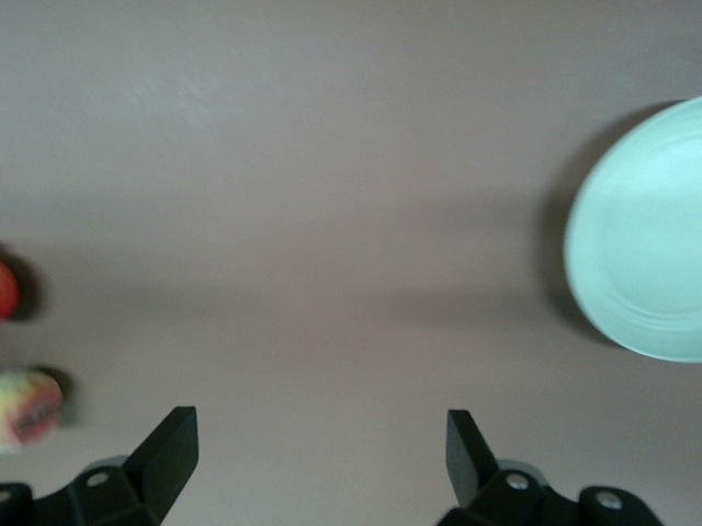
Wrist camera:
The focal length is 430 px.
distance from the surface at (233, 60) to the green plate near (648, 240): 386 mm
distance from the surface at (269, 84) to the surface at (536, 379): 370 mm
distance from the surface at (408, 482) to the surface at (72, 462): 395 mm
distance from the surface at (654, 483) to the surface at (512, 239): 301 mm
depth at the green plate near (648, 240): 359 mm
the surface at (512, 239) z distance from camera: 378 mm
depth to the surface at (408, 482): 459 mm
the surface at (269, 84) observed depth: 362 mm
